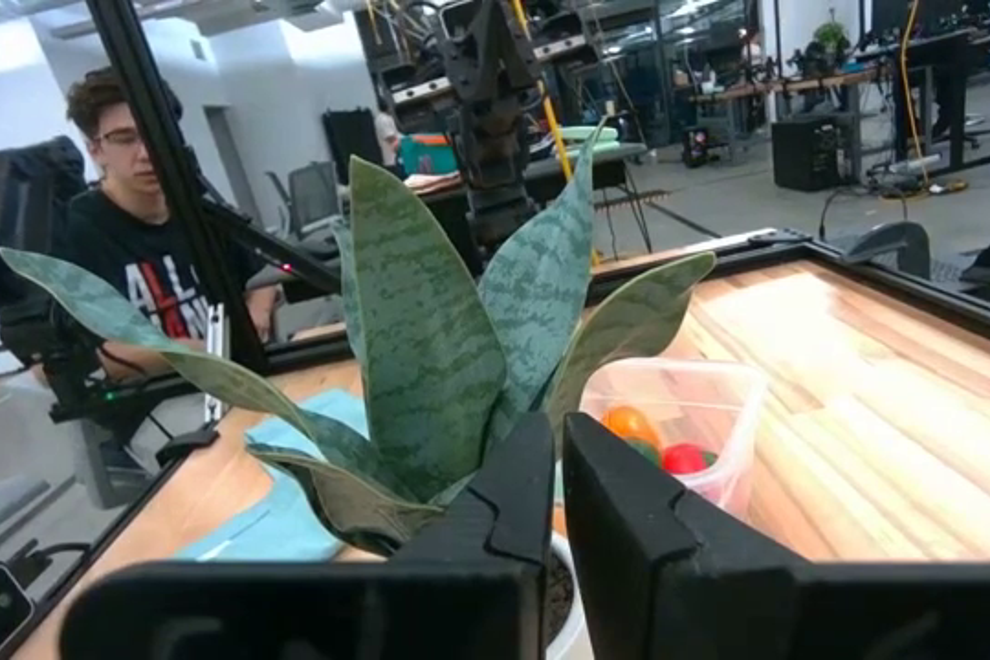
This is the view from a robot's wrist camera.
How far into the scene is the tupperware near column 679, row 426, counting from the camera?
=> approx. 382 mm
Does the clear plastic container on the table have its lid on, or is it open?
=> The clear plastic container is open at the top.
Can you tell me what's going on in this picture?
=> A black gripper is in front of a potted plant with long green leaves on a wooden table, next to a clear container of colourful items and a blue cloth, while a person in glasses sits in the workshop-like room behind.
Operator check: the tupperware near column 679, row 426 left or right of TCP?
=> right
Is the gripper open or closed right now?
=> Nearly closed
